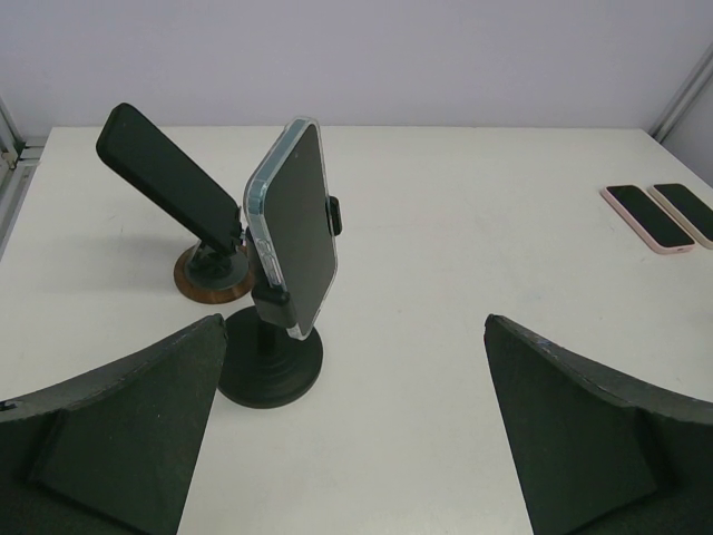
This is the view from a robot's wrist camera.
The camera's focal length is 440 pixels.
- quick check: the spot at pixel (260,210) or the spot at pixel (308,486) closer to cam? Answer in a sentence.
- Of the two, the spot at pixel (260,210) and the spot at pixel (308,486), the one nearest the camera is the spot at pixel (260,210).
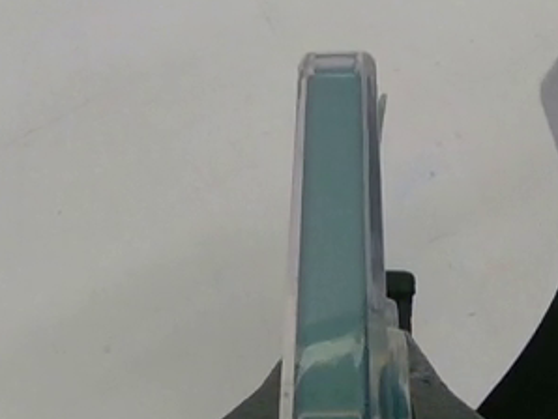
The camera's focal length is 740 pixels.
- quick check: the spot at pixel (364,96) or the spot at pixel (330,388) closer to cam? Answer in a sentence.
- Of the two, the spot at pixel (364,96) and the spot at pixel (330,388), the one nearest the camera is the spot at pixel (330,388).
